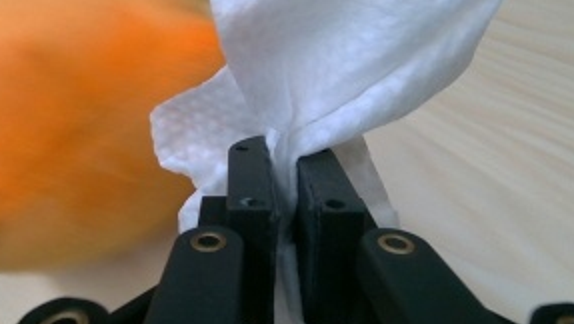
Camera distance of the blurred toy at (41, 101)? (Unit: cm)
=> Estimated at 11.8 cm.
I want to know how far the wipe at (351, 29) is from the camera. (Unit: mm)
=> Around 95 mm.
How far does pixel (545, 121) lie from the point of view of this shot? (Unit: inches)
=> Depth: 8.0 in.
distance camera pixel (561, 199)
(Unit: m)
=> Estimated at 0.184 m.
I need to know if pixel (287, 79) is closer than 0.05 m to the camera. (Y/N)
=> N
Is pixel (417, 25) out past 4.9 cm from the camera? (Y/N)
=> Y
